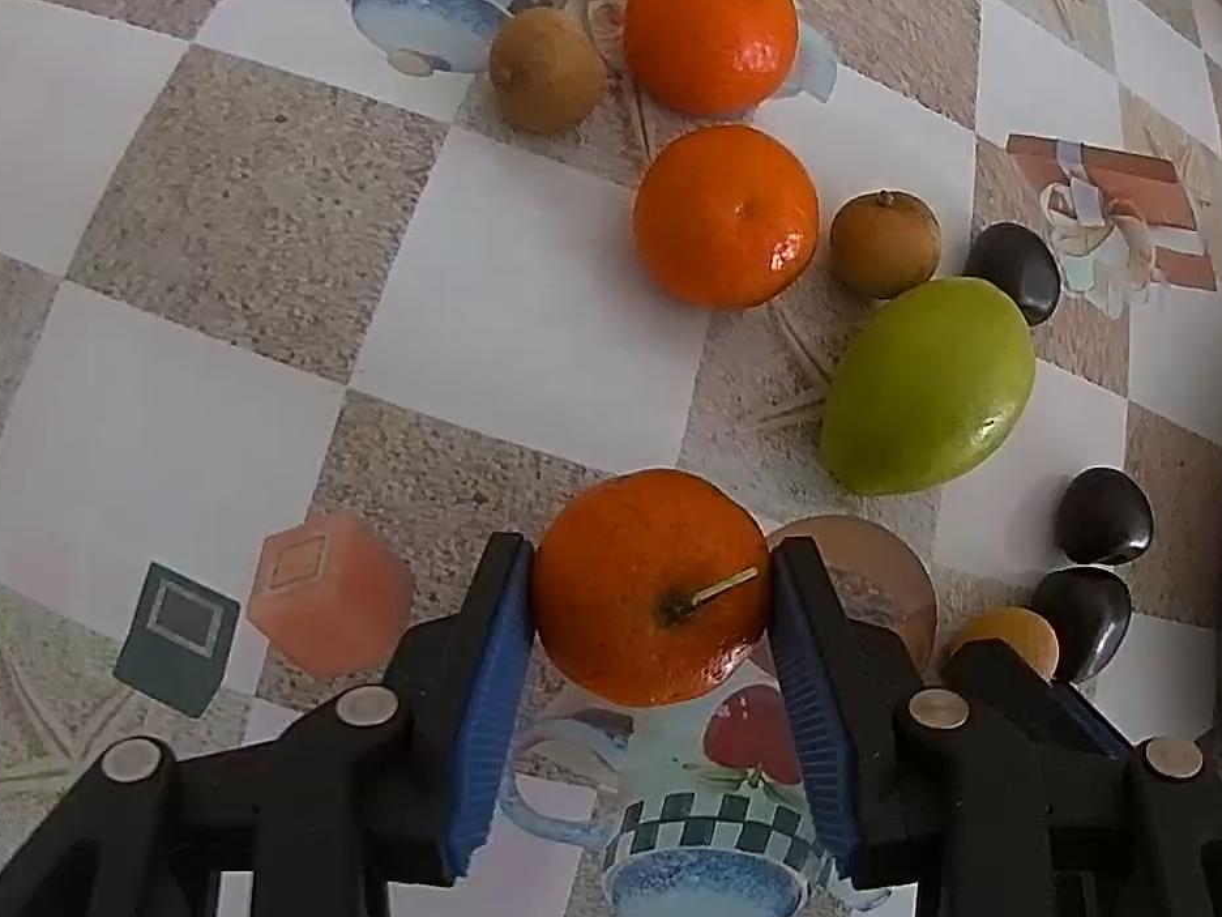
the tangerine at column 726, row 205 grip opening:
4 cm
lens-to-tangerine at column 726, row 205 distance:
15 cm
lens-to-green mango at column 936, row 375 distance:
15 cm
